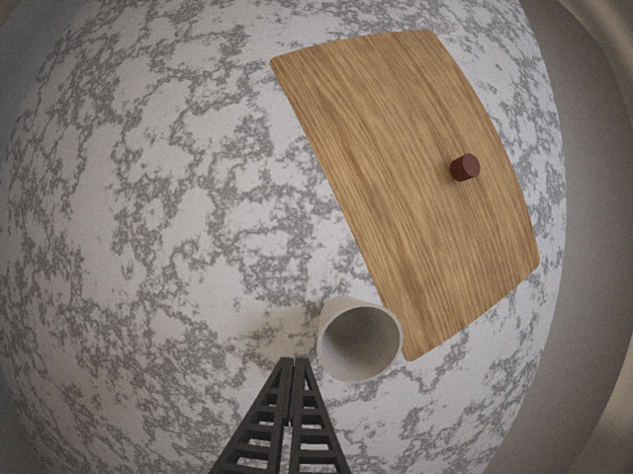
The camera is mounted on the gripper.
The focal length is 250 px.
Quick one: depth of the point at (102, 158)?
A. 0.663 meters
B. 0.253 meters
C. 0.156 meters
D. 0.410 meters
B

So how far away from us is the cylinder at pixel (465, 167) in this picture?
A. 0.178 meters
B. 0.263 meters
B

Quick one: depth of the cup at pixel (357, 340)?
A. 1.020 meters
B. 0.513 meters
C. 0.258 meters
C

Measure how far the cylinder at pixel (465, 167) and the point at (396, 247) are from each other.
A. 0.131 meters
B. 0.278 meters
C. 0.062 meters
A

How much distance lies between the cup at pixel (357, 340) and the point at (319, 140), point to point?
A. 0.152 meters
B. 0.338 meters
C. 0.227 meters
C

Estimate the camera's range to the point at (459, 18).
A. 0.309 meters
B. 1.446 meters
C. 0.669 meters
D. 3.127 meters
A

